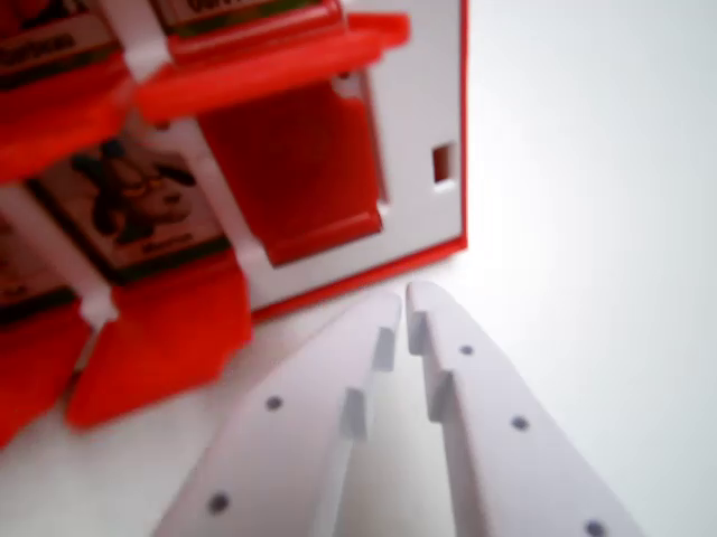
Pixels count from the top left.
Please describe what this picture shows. The picture shows a pale gripper near the corner of a red and white game board that holds illustrated cards, set on a plain white surface.
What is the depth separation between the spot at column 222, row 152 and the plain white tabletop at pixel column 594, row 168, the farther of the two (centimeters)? 4.3 centimeters.
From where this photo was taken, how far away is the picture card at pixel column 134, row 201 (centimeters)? 7.5 centimeters.
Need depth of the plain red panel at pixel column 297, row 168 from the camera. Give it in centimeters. 7.3 centimeters.
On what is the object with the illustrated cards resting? On a plain white surface
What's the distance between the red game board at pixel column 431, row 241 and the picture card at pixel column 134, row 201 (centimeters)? 6.3 centimeters.
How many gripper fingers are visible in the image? There are two gripper fingers visible.
